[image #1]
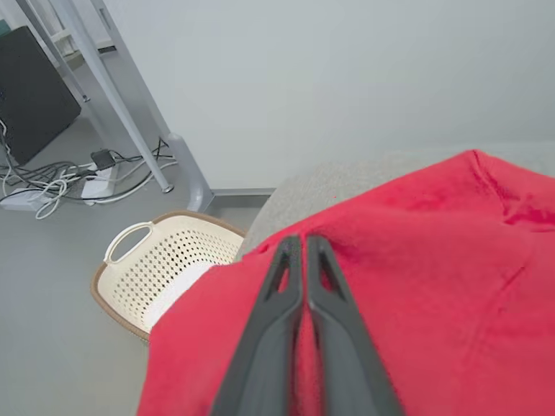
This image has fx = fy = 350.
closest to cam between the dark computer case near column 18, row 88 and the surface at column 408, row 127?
the surface at column 408, row 127

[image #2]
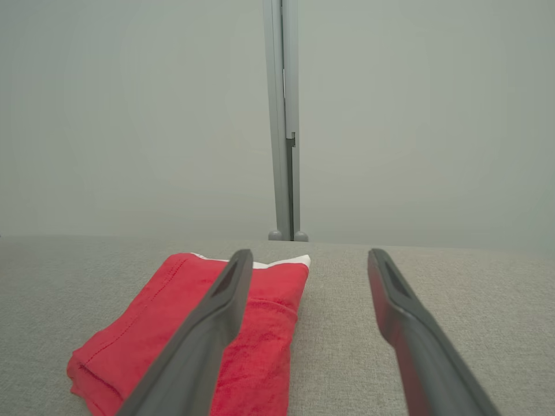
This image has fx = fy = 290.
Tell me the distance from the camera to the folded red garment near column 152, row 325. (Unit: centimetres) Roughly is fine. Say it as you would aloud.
twenty-two centimetres

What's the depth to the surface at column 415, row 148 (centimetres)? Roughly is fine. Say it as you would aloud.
sixty-five centimetres

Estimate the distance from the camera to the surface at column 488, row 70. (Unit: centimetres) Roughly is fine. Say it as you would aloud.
fifty-seven centimetres

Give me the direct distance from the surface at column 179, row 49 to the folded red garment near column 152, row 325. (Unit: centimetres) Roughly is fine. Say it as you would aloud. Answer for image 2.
sixty-five centimetres

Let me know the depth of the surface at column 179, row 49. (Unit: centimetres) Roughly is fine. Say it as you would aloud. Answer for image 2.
sixty-nine centimetres

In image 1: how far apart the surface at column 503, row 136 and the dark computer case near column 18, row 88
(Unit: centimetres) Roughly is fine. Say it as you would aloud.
one hundred eighty-eight centimetres

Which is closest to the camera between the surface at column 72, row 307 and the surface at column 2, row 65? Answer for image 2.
the surface at column 72, row 307

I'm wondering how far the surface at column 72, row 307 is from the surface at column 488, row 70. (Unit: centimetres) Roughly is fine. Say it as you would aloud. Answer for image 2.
eighty centimetres

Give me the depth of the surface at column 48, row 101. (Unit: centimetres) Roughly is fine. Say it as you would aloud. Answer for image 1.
one hundred seventy-eight centimetres

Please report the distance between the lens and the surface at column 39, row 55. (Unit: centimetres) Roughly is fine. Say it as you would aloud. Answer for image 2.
seventy-five centimetres

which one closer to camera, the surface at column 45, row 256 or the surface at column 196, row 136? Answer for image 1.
the surface at column 196, row 136

